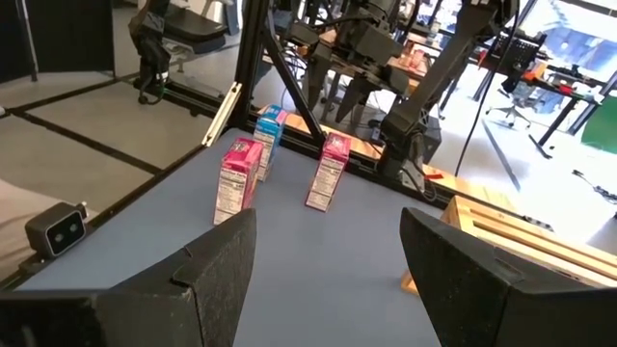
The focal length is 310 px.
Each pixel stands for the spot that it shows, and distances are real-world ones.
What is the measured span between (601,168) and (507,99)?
4.086 feet

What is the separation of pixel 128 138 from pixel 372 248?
6.330 ft

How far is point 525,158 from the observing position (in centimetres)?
354.9

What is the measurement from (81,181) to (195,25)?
138.0cm

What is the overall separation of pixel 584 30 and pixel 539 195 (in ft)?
6.13

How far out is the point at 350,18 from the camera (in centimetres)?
40.1

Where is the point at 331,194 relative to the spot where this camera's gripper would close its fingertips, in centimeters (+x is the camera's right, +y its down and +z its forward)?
(3.1, 2.2, 42.9)

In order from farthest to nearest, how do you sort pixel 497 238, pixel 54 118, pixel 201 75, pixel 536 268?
pixel 201 75 > pixel 54 118 > pixel 497 238 > pixel 536 268

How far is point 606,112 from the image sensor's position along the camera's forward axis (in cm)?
342.7

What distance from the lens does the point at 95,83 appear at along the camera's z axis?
2426 millimetres

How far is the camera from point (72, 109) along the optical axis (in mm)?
2066

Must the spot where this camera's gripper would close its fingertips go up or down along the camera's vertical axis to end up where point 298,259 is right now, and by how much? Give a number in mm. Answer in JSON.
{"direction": "down", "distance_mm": 111}

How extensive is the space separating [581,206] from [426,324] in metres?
3.44

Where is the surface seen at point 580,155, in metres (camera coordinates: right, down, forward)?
(3.256, -0.178, 3.681)

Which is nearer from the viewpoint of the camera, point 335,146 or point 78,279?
point 78,279

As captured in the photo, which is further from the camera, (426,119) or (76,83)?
(76,83)

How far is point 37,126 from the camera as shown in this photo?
1827mm

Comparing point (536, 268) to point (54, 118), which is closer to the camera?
point (536, 268)

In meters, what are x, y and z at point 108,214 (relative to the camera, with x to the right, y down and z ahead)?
(-0.274, 0.060, 0.430)

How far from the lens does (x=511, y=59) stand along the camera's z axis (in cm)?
327.6

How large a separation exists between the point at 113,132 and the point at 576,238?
3405 mm

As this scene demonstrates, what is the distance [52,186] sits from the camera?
1.50 meters

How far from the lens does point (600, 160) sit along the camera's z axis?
358.5cm

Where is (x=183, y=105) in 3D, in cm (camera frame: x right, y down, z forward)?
(-29.3, -15.5, 74.6)

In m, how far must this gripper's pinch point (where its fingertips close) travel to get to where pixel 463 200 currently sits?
0.33

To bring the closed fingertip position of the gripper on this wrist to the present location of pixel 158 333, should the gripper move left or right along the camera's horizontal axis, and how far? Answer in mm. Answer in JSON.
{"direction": "left", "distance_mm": 33}

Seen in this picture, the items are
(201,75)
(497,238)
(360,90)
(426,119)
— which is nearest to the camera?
(497,238)
